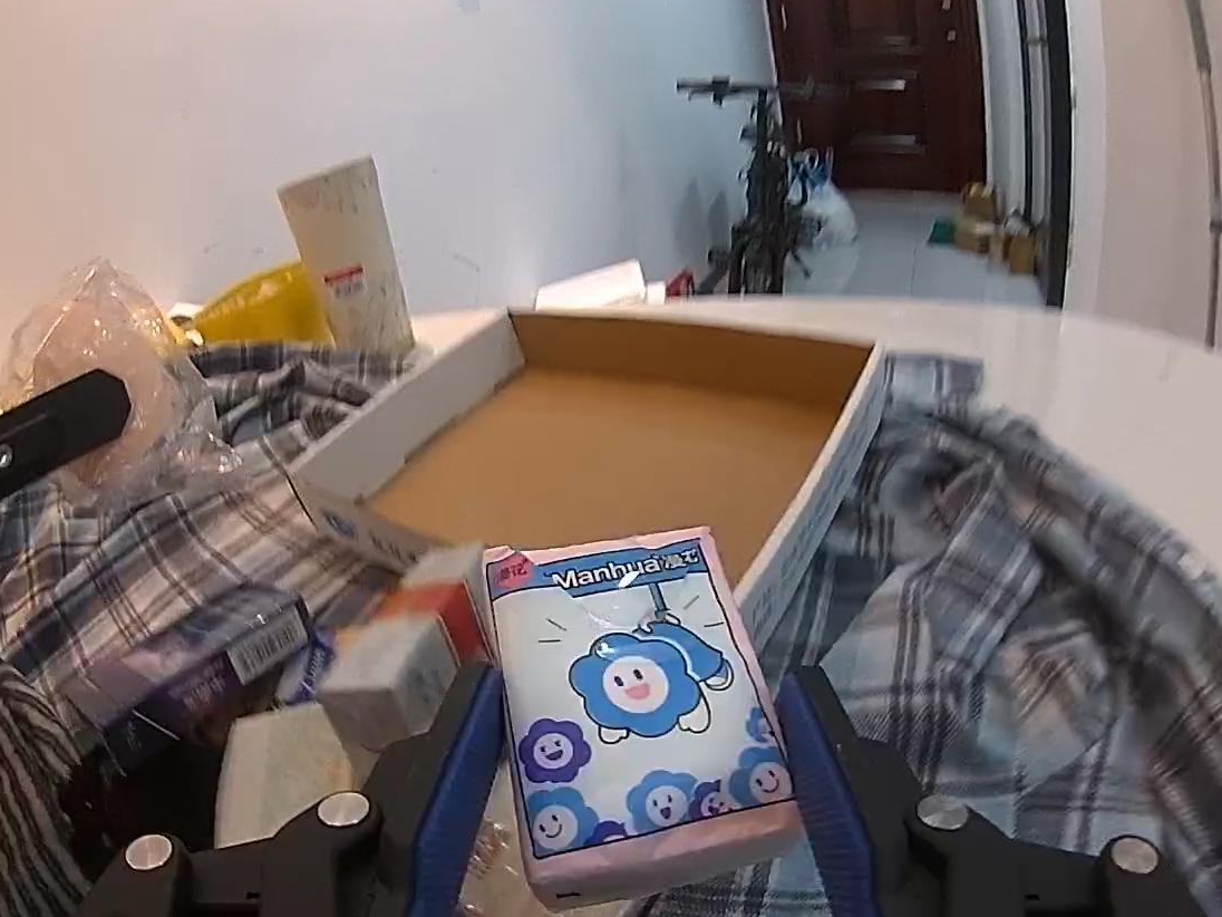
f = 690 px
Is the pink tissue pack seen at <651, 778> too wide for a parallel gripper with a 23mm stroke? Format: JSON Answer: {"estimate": true}
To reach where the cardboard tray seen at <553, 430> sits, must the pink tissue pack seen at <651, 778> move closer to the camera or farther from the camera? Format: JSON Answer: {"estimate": "farther"}
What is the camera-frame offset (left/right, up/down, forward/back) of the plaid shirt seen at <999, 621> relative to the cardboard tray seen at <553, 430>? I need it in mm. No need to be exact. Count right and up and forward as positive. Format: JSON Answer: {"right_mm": 165, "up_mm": -79, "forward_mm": -167}
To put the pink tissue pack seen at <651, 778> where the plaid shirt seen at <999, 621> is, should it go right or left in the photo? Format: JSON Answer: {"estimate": "right"}
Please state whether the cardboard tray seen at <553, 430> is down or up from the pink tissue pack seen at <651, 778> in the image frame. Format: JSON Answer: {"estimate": "up"}
